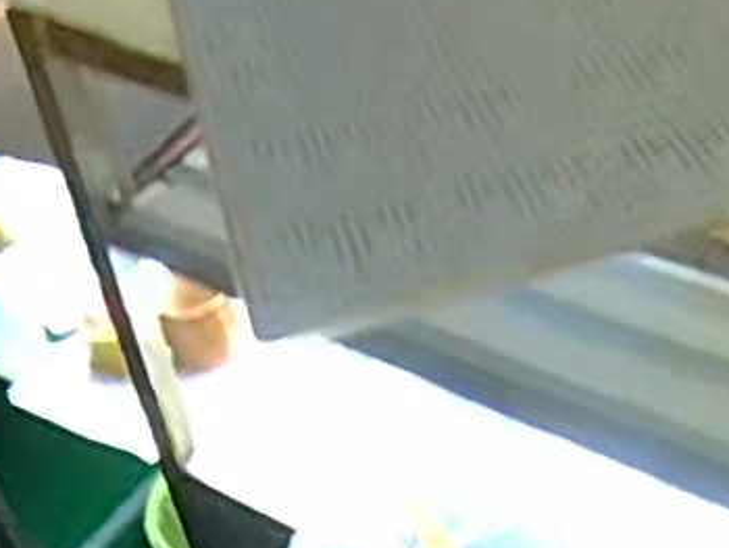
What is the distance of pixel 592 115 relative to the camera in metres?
0.706

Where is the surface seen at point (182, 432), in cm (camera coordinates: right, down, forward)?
(-18.2, 15.9, 120.9)

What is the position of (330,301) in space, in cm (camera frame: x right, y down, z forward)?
(-1.8, 1.4, 62.9)

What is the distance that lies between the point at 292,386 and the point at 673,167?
650mm

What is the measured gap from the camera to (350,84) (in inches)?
30.32

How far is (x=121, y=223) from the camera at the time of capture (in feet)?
3.344

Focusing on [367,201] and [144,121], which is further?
[144,121]

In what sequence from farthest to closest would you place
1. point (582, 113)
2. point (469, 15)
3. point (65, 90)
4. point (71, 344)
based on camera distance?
point (71, 344) > point (65, 90) > point (469, 15) > point (582, 113)

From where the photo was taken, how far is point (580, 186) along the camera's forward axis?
65.9cm

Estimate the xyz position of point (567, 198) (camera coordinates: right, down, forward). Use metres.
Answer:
(0.112, -0.041, 0.653)

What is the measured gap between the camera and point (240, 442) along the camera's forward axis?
4.006 feet

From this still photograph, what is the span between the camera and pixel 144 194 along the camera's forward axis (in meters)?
1.020

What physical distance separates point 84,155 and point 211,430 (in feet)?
1.151

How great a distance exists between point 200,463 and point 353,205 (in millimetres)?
607

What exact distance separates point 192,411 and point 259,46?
50.6 centimetres

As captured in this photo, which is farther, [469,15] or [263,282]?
[469,15]

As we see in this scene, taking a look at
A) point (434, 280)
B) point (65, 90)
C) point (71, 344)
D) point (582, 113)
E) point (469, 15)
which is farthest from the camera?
point (71, 344)

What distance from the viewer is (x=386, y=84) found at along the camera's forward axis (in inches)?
30.19

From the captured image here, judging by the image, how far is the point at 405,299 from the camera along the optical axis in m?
0.628

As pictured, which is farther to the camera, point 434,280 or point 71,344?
point 71,344

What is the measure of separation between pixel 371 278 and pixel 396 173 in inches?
3.22

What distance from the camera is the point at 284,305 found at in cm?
63.0

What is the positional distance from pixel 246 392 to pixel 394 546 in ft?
0.769
